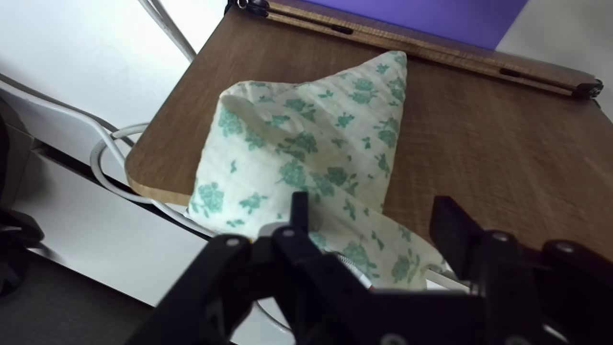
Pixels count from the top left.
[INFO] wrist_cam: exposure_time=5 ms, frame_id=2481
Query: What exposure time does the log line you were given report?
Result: The log line reports an exposure time of 5 ms.
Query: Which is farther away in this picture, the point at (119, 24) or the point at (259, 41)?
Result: the point at (119, 24)
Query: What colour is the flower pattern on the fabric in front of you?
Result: Green.
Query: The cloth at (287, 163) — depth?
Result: 6.5 in
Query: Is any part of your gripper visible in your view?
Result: Yes, dark parts of my gripper are visible at the bottom of the view.
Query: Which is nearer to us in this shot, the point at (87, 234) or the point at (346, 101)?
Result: the point at (346, 101)
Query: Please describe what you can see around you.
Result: A pale cloth with a floral print is draped over the edge of a brown wooden surface, close to my black gripper. White cables run along the left side beside white panels. A purple area is visible at the top.
